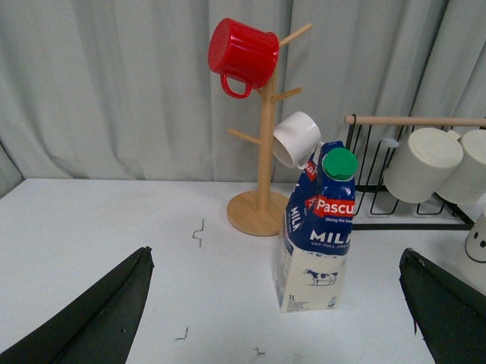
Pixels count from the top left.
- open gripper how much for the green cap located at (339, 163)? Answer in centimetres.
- Around 3.1 cm across.
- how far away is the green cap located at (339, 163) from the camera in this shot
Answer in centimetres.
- It's about 27.8 cm away.
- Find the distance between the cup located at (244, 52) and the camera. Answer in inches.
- 14.0 in or so.
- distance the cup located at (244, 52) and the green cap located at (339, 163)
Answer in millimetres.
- approx 180 mm
